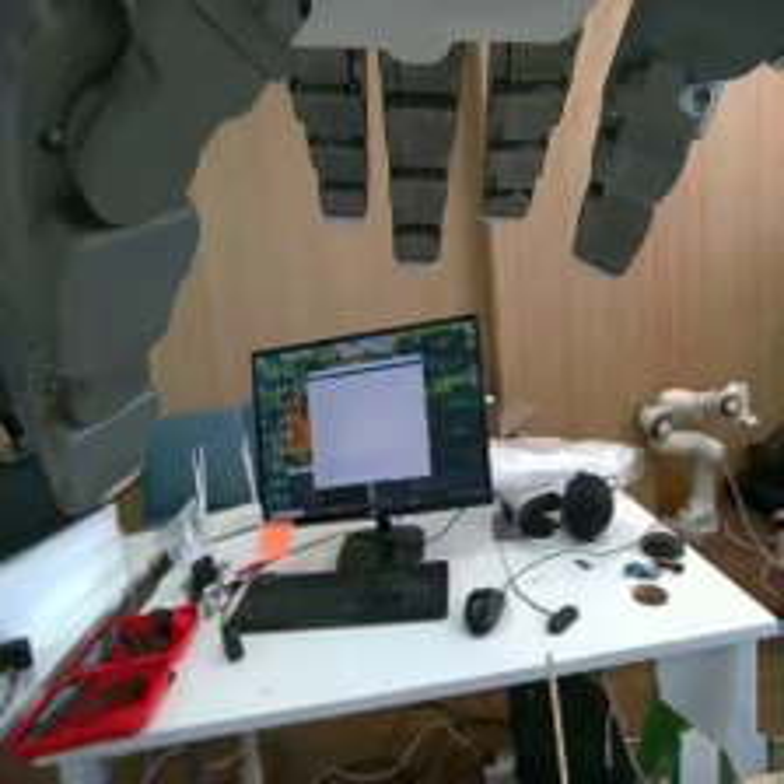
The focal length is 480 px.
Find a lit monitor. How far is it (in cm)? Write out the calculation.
Pixel: (372, 421)
Endpoints: (261, 450), (485, 437)
Apparent span = √((485 − 261)² + (450 − 437)²) = 224 px
True span ≈ 52.3 cm
Distance from the camera = focal length × true span / apparent span = 480 × 52.3 / 224 = 112.1 cm
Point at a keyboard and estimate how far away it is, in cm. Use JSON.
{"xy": [344, 600], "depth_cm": 95.8}
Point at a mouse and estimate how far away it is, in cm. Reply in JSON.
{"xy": [481, 610], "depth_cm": 84.2}
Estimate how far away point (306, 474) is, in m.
1.124
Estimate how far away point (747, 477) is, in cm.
281.3
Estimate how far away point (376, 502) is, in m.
1.102
